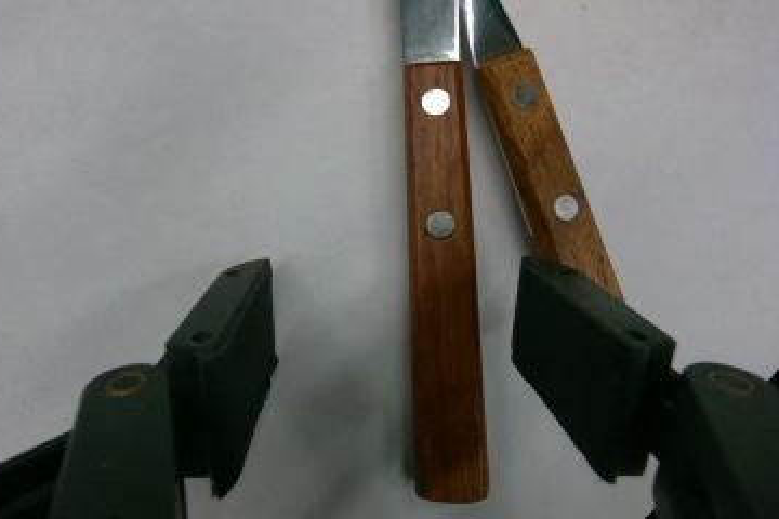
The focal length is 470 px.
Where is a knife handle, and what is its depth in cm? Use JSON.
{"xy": [446, 293], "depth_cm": 10.5}
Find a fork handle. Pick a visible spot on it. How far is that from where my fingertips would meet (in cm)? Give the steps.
Where the fingertips would meet: at (396, 291), depth ≈ 11.4 cm
Fork handle: at (548, 184), depth ≈ 10.9 cm
Ahead = object depth - fingertip depth = 10.9 - 11.4 = -0.5 cm
Right of the fingertips ≈ 3.5 cm
Down from the fingertips ≈ -2.5 cm
Distance = sqrt(ahead^2 + right^2 + down^2) = sqrt((-0.5)^2 + 3.5^2 + (-2.5)^2) = 4.3 cm
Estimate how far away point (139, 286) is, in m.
0.108
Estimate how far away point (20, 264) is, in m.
0.105
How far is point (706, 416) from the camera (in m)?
0.057
